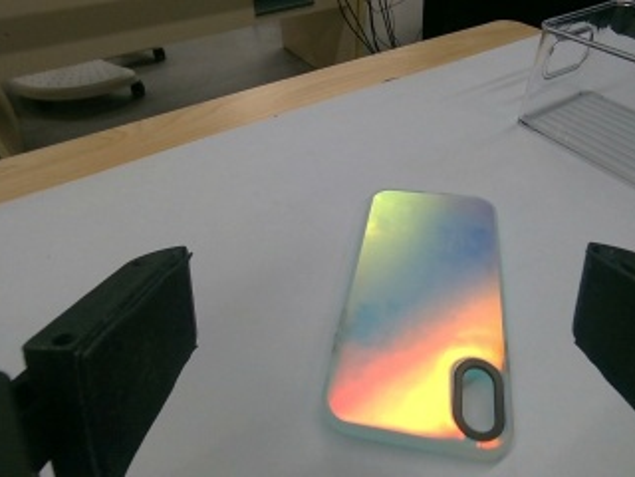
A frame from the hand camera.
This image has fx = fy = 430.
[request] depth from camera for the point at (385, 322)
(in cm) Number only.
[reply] 20.5
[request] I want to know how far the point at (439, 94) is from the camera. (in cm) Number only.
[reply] 36.7
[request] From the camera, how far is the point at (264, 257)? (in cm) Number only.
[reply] 24.0
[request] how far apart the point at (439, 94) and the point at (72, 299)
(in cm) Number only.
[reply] 31.2
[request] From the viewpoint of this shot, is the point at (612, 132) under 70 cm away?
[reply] yep
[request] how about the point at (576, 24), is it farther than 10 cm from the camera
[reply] yep
